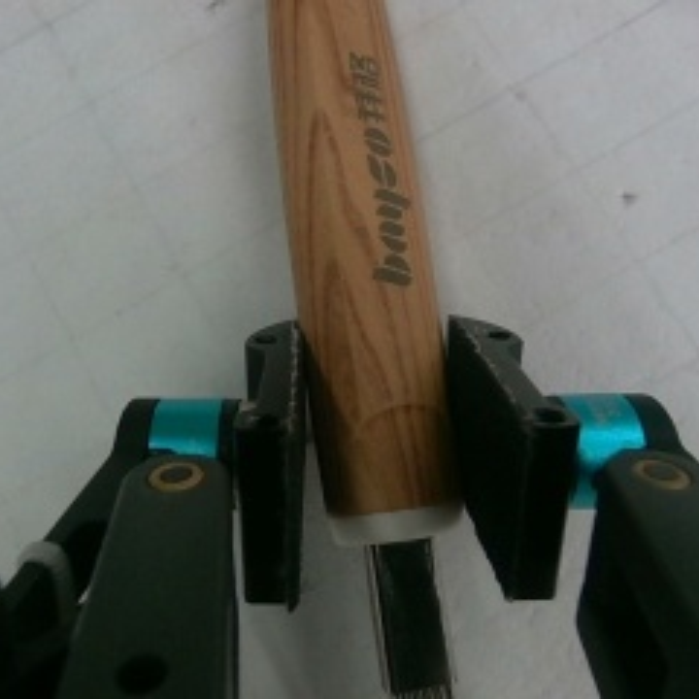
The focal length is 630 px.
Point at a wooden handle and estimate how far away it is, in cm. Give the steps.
Pixel: (365, 286)
Opposite edges: (296, 276), (429, 258)
Size in pixels = √((429 − 296)² + (276 − 258)²) = 134 px
True size ≈ 1.9 cm
Depth = focal length × true size ÷ size in pixels = 630 × 1.9 ÷ 134 = 8.9 cm
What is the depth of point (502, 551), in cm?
7.6
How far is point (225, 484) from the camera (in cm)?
6.8
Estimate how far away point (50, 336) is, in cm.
11.8
